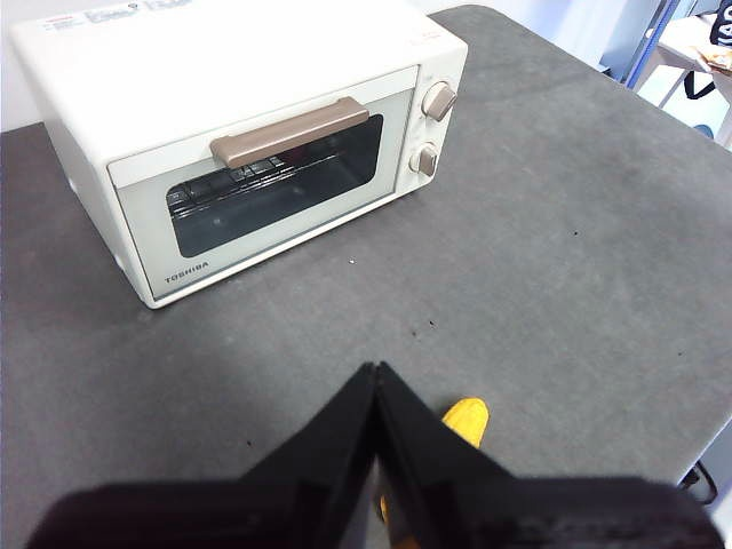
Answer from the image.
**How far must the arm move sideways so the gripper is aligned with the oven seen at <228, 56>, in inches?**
5.0 inches left

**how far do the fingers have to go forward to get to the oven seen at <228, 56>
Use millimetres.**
383 millimetres

